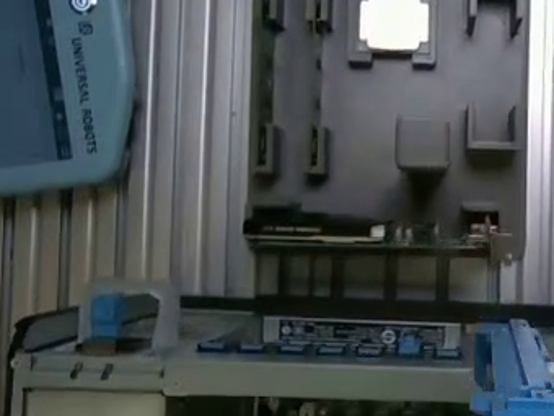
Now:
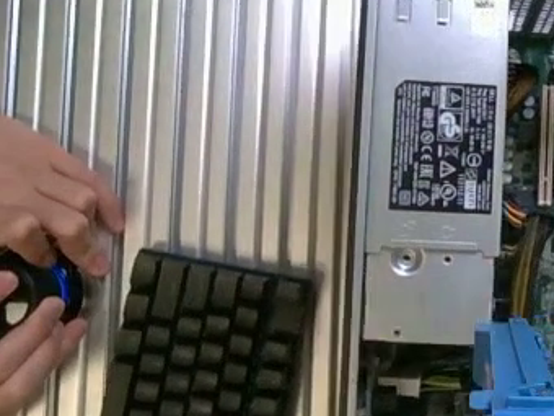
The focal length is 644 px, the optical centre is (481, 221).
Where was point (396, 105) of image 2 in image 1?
out of view
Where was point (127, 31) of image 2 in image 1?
out of view
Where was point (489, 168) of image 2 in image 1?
out of view
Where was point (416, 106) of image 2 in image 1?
out of view
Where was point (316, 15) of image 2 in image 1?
hidden
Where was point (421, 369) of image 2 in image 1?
out of view
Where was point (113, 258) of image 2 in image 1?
out of view
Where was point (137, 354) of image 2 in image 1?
out of view
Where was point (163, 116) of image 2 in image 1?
out of view
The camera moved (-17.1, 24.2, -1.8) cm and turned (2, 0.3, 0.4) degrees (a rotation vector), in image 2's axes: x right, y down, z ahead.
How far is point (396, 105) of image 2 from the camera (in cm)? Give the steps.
Match in image 1: out of view, so can't triangulate
Estimated depth ≈ 31.6 cm
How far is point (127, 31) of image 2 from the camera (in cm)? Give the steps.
Match in image 1: out of view, so can't triangulate
Estimated depth ≈ 47.8 cm
